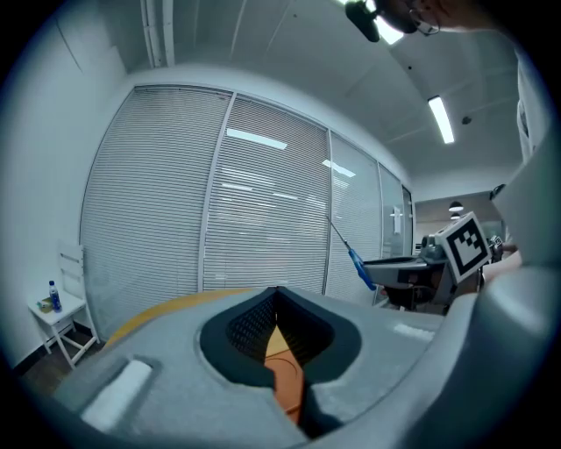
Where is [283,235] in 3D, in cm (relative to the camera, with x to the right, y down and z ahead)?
(3.2, 10.2, 107.9)

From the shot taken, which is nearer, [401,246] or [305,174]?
[305,174]

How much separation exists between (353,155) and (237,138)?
1515mm

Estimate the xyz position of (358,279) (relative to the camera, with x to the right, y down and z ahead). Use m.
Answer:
(1.009, 0.719, 1.466)

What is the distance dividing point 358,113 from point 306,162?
1917 mm

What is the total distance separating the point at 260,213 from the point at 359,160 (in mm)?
1663

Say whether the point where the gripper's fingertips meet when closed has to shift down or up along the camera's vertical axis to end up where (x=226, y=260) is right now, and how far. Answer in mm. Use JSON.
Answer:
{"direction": "down", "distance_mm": 217}

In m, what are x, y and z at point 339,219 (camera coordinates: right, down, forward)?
(0.648, -0.036, 1.357)

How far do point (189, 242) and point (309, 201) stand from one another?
3.411 ft

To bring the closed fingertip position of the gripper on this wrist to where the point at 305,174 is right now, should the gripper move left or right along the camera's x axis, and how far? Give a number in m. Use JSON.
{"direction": "right", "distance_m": 0.237}

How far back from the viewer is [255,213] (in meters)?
0.995

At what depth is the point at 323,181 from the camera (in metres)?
1.296

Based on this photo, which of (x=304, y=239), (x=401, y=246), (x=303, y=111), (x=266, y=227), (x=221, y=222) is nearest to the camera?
(x=221, y=222)

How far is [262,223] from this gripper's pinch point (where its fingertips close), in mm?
917

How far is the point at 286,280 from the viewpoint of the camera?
1.068m

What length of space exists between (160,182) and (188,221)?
13.94 inches

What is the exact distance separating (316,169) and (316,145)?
311 mm

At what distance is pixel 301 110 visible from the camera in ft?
4.174

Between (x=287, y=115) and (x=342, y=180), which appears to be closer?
(x=287, y=115)

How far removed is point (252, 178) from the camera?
100.0cm

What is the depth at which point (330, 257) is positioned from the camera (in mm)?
1259

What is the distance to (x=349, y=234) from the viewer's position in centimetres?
141.0

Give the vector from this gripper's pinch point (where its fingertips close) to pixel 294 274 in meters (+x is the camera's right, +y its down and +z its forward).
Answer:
(0.117, 0.398, 0.990)

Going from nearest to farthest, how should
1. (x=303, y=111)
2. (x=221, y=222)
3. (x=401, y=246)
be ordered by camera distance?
(x=221, y=222)
(x=303, y=111)
(x=401, y=246)

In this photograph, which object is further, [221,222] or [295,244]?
[295,244]

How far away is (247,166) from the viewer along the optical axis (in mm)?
987

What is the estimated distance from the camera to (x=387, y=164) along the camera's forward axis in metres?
2.082
